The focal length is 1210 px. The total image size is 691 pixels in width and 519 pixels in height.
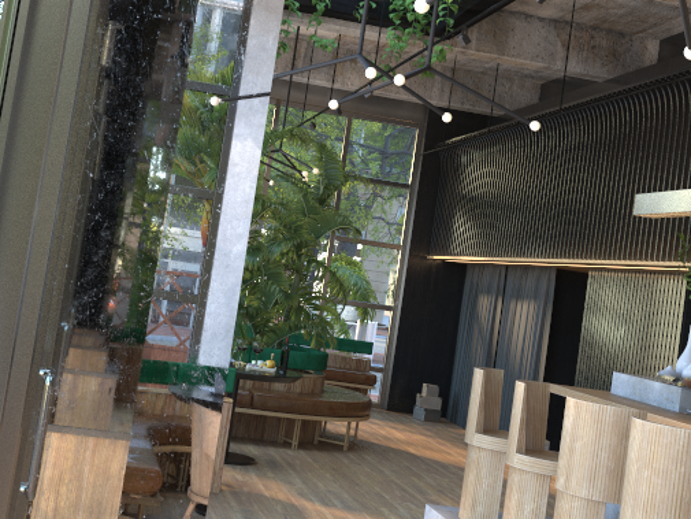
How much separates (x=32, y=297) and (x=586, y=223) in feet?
30.1

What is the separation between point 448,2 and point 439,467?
4228mm

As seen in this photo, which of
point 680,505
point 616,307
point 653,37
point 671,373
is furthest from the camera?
point 653,37

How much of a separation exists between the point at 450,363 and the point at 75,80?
13961 mm

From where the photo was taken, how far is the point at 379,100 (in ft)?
52.3

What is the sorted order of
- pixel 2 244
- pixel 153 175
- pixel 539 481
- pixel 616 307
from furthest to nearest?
pixel 616 307
pixel 539 481
pixel 153 175
pixel 2 244

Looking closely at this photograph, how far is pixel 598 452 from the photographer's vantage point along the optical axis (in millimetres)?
6252

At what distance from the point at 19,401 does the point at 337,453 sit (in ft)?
29.7

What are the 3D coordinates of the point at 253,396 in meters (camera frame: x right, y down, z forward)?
(-0.81, 1.21, 10.88)

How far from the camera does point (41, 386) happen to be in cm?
237

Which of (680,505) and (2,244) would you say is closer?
(2,244)

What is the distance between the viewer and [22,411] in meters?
2.30

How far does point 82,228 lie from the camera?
93.9 inches

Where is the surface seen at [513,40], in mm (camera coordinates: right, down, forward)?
(1667, -2175, 11971)

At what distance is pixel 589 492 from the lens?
20.5ft

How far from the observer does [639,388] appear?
26.9 feet

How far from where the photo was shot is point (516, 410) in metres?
7.15

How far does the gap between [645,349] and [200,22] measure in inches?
347

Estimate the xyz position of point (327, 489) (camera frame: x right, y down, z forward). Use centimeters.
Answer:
(-13, 171, 922)

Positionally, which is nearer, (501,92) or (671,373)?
(671,373)

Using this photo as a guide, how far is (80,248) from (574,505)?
176 inches

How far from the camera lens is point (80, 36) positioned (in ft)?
7.60

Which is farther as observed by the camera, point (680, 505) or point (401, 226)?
point (401, 226)
